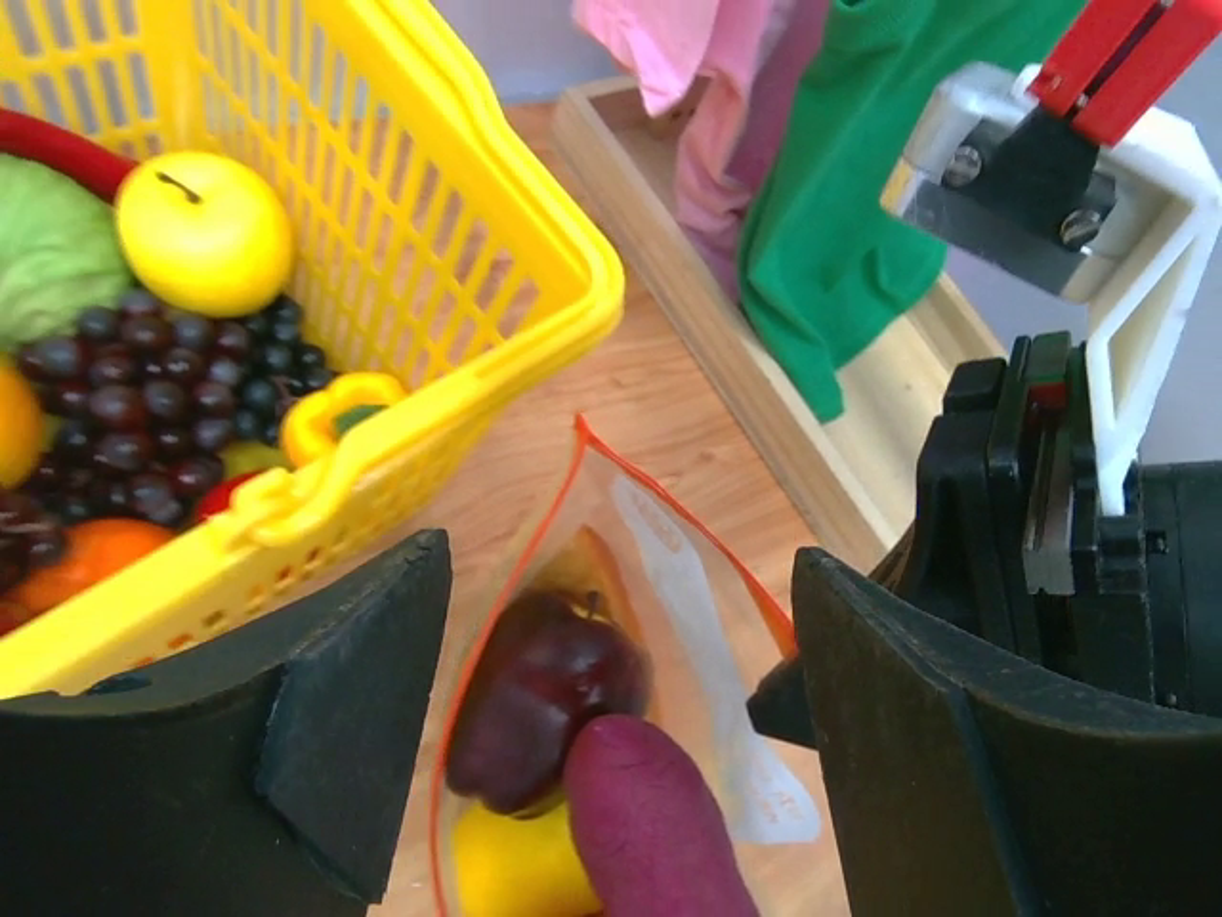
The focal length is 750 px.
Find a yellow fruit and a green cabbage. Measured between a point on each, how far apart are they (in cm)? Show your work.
Yellow fruit: at (20, 402), depth: about 32.3 cm
Green cabbage: at (62, 256), depth: about 35.1 cm
Gap in the image plane: about 7.1 cm
Depth gap = 35.1 - 32.3 = 2.8 cm
Straight-line distance = sqrt(gap in the image plane^2 + depth gap^2) = sqrt(7.1^2 + 2.8^2) = 7.6 cm
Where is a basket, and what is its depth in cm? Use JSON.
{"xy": [455, 276], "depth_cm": 33.1}
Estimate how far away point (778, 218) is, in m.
0.43
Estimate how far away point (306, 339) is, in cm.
45.9
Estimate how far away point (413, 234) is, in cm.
33.1
